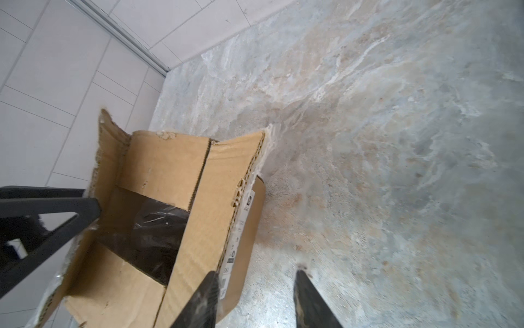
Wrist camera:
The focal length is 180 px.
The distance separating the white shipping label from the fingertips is 4.6 centimetres.
